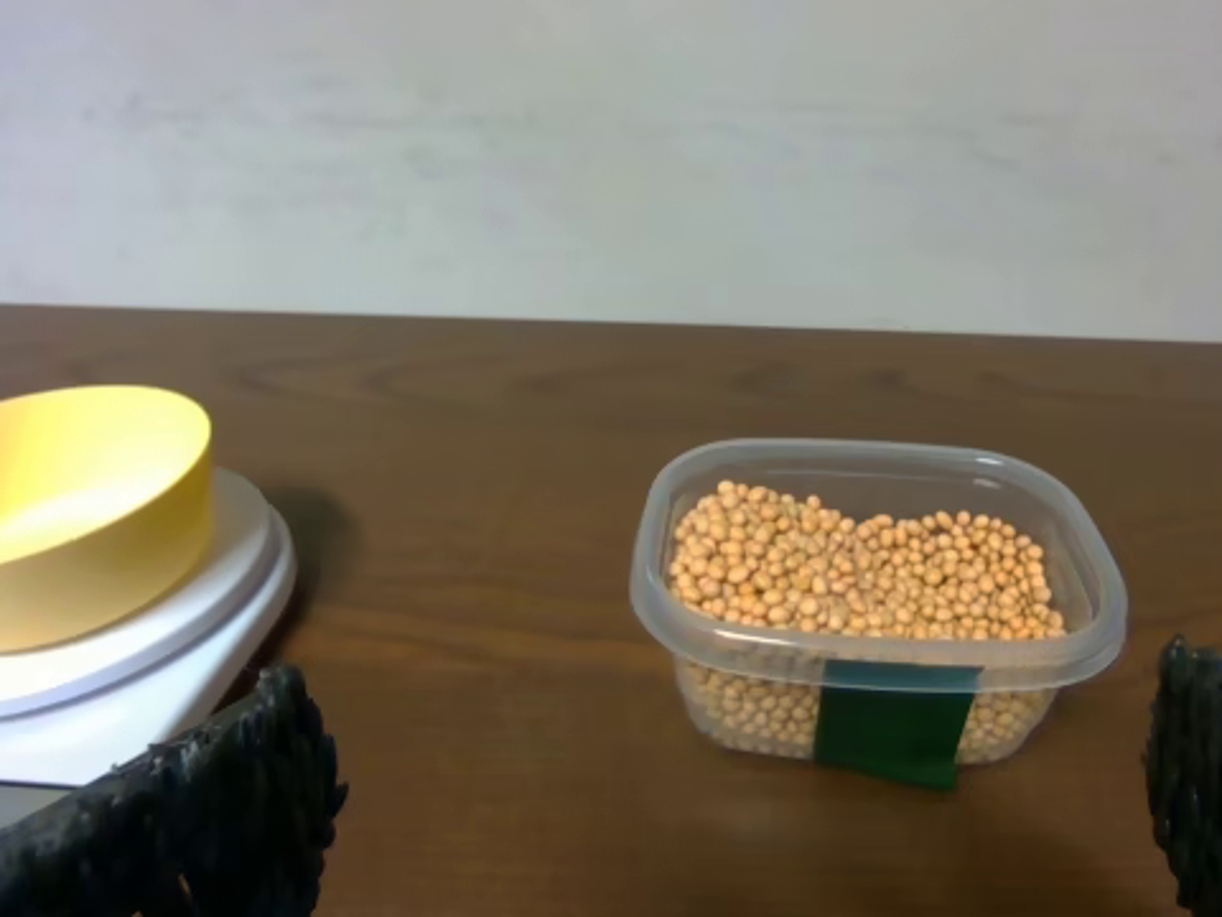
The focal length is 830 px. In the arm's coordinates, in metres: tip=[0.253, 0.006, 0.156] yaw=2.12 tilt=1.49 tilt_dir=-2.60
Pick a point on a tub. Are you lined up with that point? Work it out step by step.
Tub: at (1032, 551)
Where the gripper would land if lowered vertically: below the image
Offset right in the image ≈ 0.119 m
Offset up in the image ≈ 0.190 m
Image right, in the arm's axes = (cos(yaw), sin(yaw)) = (cos(2.12), sin(2.12)) = (-0.522, 0.853)
Image up, in the arm's axes = (-sin(yaw), cos(yaw)) = (-0.853, -0.522)
Move = offset right · image right + offset up · image up = 0.119 · (-0.522, 0.853) + 0.190 · (-0.853, -0.522) = (-0.224, 0.002) m
New position = tip + move = (0.253, 0.006) + (-0.224, 0.002) = (0.029, 0.008) m
Distance to move = √((-0.224)² + 0.002²) = 0.224 m
Lined up (within 0.02 m)? 0.224 ≥ 0.02, so no
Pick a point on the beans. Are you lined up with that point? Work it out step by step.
Beans: at (869, 566)
Where the gripper would land if lowered vertically: below the image
Offset right in the image ≈ 0.055 m
Offset up in the image ≈ 0.182 m
Image right, in the arm's axes = (cos(yaw), sin(yaw)) = (cos(2.12), sin(2.12)) = (-0.522, 0.853)
Image up, in the arm's axes = (-sin(yaw), cos(yaw)) = (-0.853, -0.522)
Move = offset right · image right + offset up · image up = 0.055 · (-0.522, 0.853) + 0.182 · (-0.853, -0.522) = (-0.184, -0.048) m
New position = tip + move = (0.253, 0.006) + (-0.184, -0.048) = (0.069, -0.042) m
Distance to move = √((-0.184)² + (-0.048)²) = 0.190 m
Lined up (within 0.02 m)? 0.190 ≥ 0.02, so no
